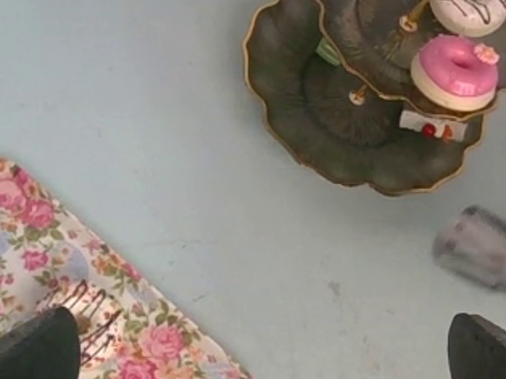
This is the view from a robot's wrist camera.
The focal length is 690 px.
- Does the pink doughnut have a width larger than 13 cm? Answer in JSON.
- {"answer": false}
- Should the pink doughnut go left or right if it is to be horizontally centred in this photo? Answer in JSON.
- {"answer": "left"}
